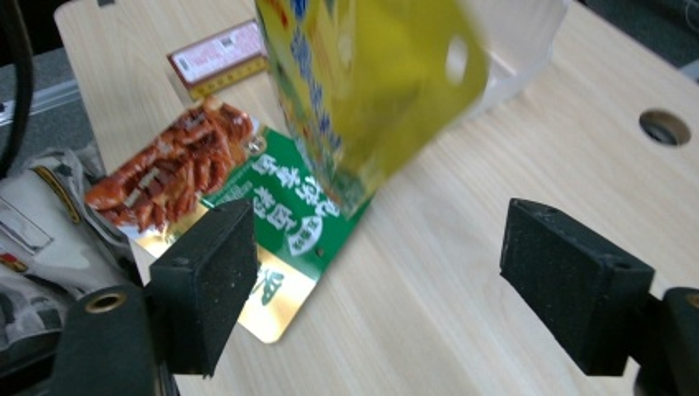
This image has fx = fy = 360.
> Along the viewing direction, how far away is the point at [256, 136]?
about 0.362 meters
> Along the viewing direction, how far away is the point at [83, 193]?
about 0.357 meters
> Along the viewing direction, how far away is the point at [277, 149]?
about 0.353 meters
